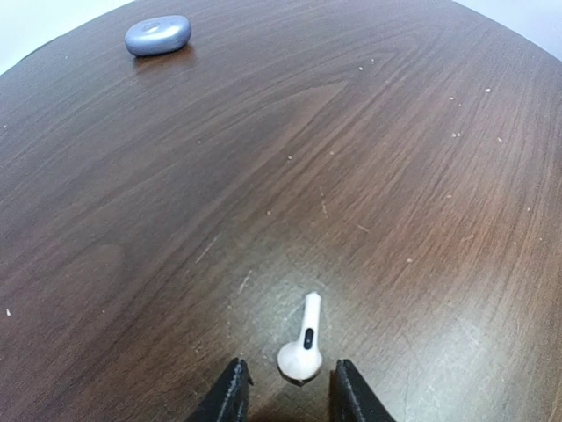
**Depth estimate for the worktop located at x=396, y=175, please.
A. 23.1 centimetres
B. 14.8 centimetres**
B

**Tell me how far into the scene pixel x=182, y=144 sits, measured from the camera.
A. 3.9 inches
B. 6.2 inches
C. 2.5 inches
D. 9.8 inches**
B

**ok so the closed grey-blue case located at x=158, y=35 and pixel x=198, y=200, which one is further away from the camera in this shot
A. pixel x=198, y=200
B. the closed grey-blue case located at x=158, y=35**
B

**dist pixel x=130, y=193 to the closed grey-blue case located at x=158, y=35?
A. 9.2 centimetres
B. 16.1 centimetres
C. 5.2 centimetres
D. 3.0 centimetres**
B

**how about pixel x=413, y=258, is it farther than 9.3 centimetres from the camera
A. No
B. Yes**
B

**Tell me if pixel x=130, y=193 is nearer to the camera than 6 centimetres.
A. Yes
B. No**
B

